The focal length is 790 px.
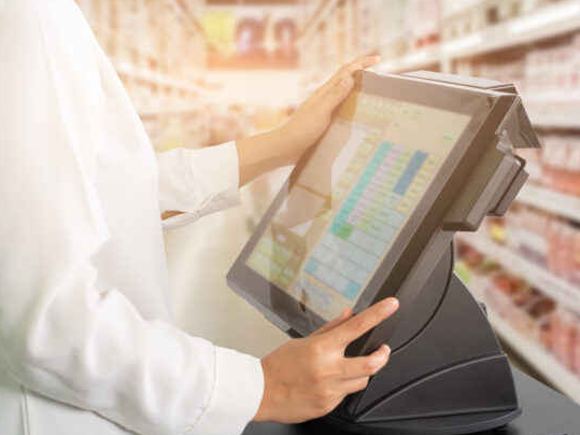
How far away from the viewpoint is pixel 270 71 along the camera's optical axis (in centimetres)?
1168

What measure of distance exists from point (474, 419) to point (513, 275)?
2.96 metres

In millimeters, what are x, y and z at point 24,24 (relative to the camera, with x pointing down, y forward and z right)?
(-150, 616, -206)

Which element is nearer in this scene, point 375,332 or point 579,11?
point 375,332

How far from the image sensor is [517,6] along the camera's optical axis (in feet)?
9.71

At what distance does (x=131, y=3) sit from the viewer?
4870mm

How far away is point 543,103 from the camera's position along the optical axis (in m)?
2.94

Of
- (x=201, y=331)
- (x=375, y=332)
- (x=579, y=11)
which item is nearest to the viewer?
(x=375, y=332)

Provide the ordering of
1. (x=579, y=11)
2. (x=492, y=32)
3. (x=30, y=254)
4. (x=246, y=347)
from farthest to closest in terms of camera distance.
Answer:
1. (x=492, y=32)
2. (x=579, y=11)
3. (x=246, y=347)
4. (x=30, y=254)

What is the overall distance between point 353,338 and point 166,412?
0.17m

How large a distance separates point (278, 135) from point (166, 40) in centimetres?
605

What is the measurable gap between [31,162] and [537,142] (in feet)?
1.44

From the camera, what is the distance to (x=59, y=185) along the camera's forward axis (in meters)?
0.61

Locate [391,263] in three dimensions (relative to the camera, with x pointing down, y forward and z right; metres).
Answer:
(0.04, 0.72, 0.09)

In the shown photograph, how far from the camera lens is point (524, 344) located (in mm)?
3237

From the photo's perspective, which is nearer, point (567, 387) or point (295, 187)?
point (295, 187)

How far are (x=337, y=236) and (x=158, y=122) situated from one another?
4.99 metres

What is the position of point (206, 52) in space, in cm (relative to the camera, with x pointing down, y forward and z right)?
(-269, 1287, -136)

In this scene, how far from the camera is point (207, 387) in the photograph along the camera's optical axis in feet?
2.14

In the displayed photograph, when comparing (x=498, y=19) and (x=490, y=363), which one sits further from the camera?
(x=498, y=19)

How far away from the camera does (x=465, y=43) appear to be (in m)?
3.42

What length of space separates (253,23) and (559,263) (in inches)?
380

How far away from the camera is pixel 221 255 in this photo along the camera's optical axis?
263 cm
